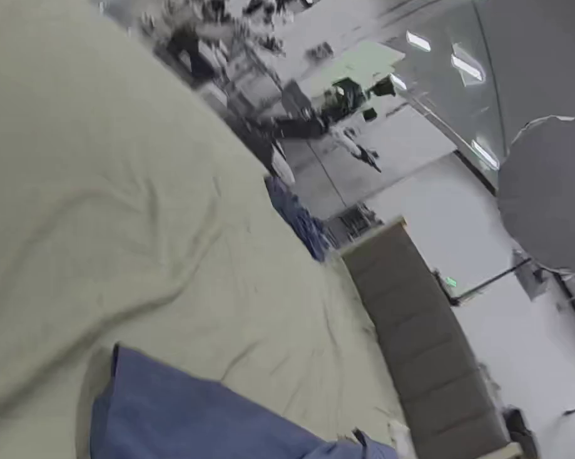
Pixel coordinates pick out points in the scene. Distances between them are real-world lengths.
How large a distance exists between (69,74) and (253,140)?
98.00 inches

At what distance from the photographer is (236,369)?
13.72 inches

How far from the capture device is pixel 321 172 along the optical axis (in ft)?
13.03

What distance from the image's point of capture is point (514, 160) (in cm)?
174.9

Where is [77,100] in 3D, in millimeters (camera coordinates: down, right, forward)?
(-185, -261, 399)

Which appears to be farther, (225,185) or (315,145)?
(315,145)

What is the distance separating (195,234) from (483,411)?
1.23 m

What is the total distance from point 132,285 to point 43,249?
0.09 m

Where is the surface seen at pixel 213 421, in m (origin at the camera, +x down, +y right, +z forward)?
(0.153, -0.057, 0.249)

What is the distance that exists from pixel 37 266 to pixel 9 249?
2.4 cm

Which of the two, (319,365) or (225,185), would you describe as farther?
(225,185)

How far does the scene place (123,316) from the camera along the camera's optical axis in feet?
0.82

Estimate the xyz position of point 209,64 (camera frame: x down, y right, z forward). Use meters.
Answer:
(-1.942, -0.808, 3.816)

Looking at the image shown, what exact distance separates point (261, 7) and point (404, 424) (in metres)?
4.12

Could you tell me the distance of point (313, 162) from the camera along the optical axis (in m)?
4.17

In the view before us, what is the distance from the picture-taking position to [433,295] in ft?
4.76

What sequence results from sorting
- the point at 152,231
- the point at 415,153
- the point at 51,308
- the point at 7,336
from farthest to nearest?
the point at 415,153, the point at 152,231, the point at 51,308, the point at 7,336

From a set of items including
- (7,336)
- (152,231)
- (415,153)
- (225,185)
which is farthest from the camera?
(415,153)

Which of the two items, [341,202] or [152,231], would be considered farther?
[341,202]

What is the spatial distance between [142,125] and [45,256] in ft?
1.22

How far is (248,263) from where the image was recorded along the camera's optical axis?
1.852ft

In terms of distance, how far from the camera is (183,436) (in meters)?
0.22

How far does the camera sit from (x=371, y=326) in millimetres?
1377
